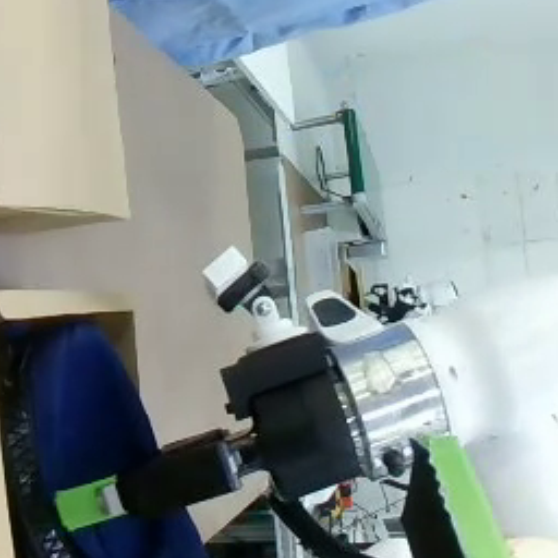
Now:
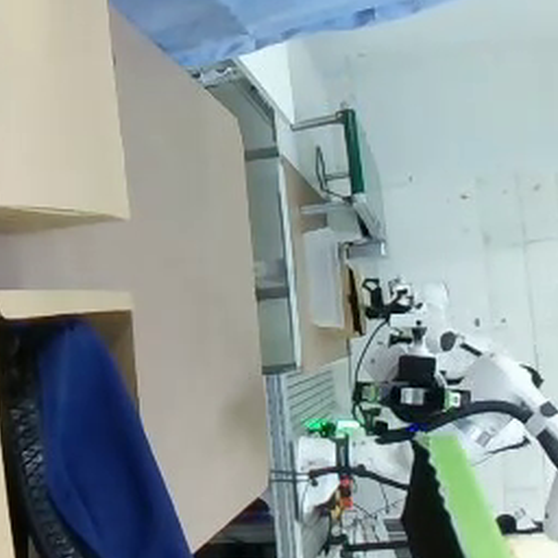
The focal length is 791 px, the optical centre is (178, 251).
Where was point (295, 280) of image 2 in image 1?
[295, 278]
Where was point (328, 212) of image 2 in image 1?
[328, 212]
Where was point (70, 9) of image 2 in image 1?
[71, 9]
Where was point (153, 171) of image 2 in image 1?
[154, 170]
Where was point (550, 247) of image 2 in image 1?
[550, 246]
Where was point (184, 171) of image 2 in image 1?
[184, 170]
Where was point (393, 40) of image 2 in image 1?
[393, 39]
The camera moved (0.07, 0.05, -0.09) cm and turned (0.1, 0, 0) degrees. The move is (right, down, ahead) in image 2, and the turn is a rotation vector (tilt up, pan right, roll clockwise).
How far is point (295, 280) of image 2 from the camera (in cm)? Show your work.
Same point in image 1: (295, 278)
Lens distortion: small
Corrected for the turn = (295, 278) rotated by (-0.1, 0, 0) degrees = (295, 279)
Shift in y = 279 - 280 = -1 px, too small to triangulate
Estimated depth ≈ 209.3 cm
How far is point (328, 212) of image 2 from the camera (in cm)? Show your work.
Same point in image 1: (328, 212)
Lens distortion: small
Corrected for the turn = (328, 212) rotated by (-0.1, 0, 0) degrees = (328, 213)
Shift in y = 213 - 212 = 1 px, too small to triangulate
Estimated depth ≈ 223.5 cm
